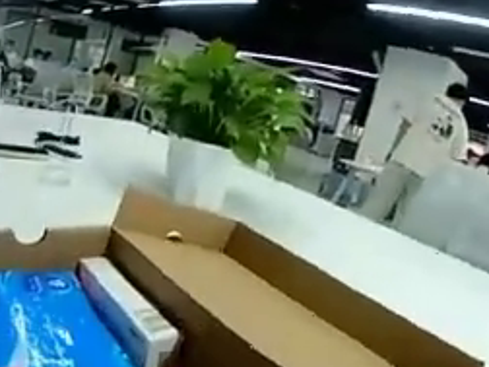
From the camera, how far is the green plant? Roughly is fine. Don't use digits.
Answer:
seventy-six centimetres
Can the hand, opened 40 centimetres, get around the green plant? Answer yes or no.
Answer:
yes
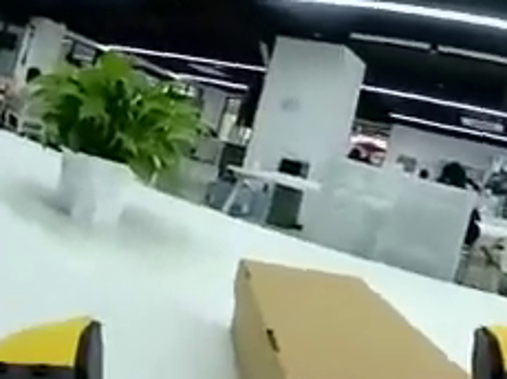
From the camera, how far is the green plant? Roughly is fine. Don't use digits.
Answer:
eighty centimetres
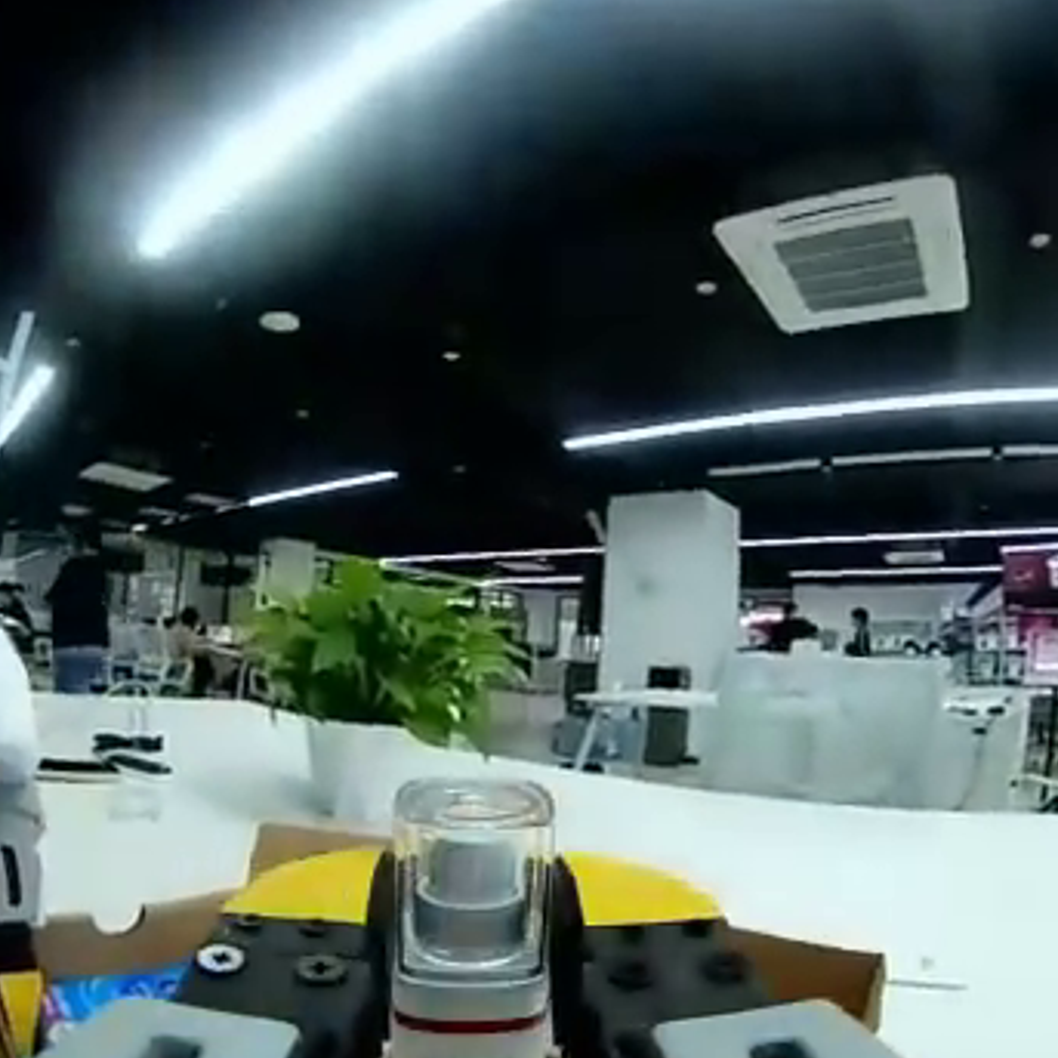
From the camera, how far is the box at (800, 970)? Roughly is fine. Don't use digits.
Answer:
twenty-five centimetres
